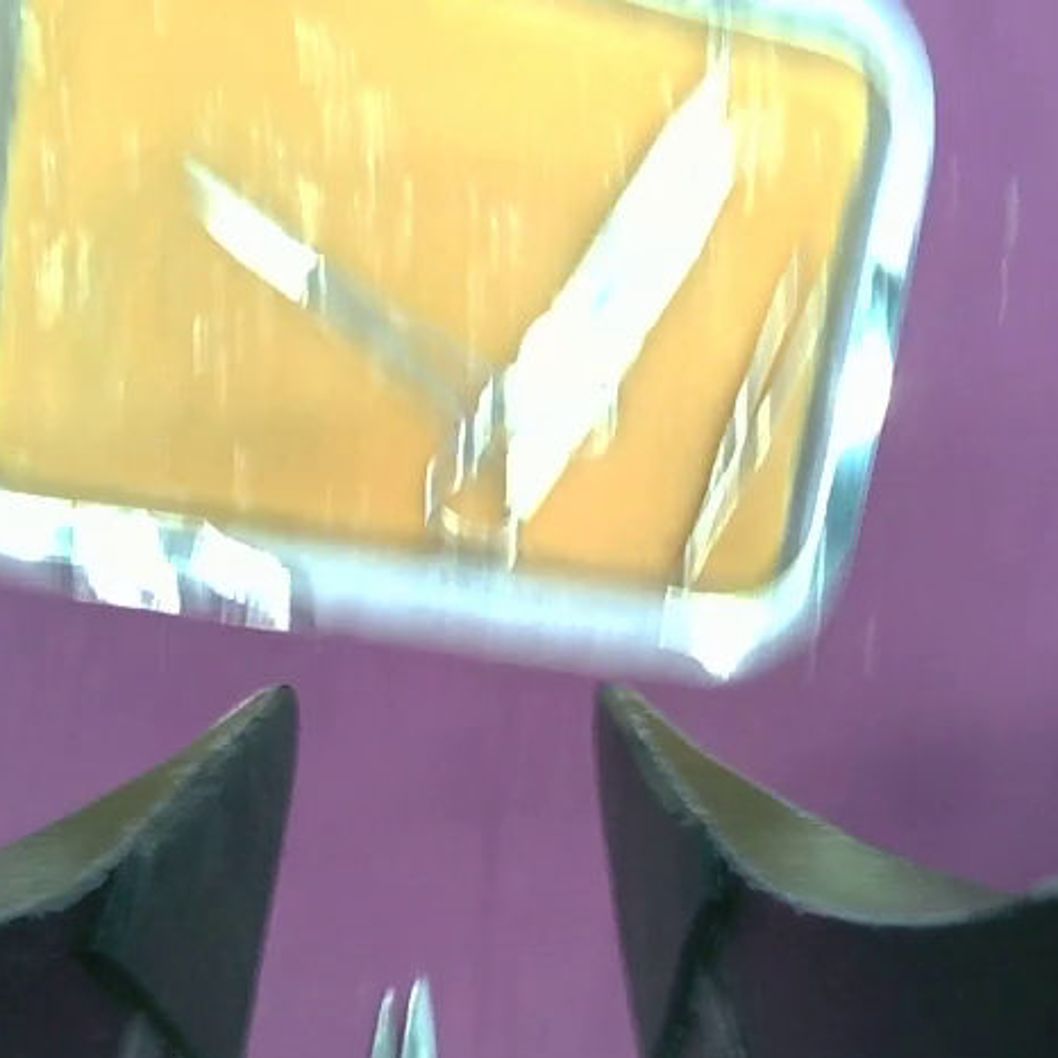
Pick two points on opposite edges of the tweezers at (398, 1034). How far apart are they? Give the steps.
Physical size ≈ 1.8 cm
Opposite edges: (375, 1034), (434, 1034)
Size in the image = 434 − 375 = 59 px
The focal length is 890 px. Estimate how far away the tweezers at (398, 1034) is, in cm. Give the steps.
Depth = focal length × physical size ÷ size in the image = 890 × 1.8 ÷ 59 = 27.2 cm
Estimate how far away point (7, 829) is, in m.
0.25
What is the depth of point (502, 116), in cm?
23.8
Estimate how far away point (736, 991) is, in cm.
7.0
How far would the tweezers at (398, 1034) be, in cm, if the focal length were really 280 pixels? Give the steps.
Depth = focal length × physical size ÷ size in the image = 280 × 1.8 ÷ 59 = 8.5 cm
